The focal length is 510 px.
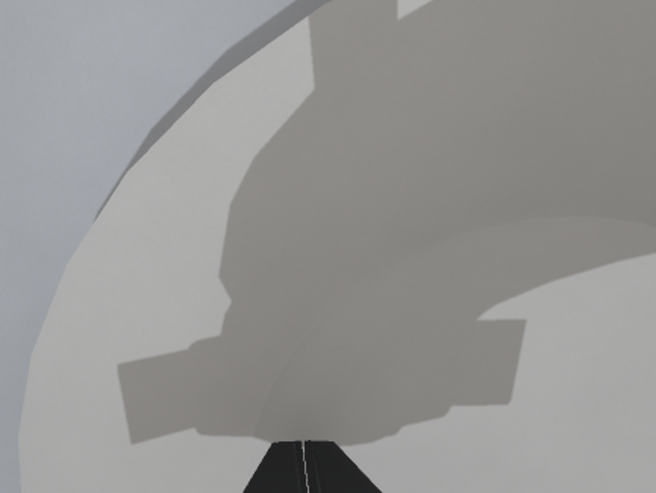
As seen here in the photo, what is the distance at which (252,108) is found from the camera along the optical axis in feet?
0.31

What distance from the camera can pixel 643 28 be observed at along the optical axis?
4.03 inches

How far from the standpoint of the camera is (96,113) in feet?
0.35

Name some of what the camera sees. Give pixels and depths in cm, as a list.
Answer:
- plate (437,296): 12.6 cm

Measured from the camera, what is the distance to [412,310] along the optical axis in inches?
4.98

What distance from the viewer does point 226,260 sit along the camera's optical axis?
0.11 meters

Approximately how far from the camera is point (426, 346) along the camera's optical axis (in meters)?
0.13

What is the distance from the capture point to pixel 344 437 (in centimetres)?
13.5

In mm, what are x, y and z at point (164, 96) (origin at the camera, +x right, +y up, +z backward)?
(-35, 32, -108)

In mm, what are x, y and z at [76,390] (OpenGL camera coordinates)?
(-56, -32, -106)

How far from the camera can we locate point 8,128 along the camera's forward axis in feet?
0.34
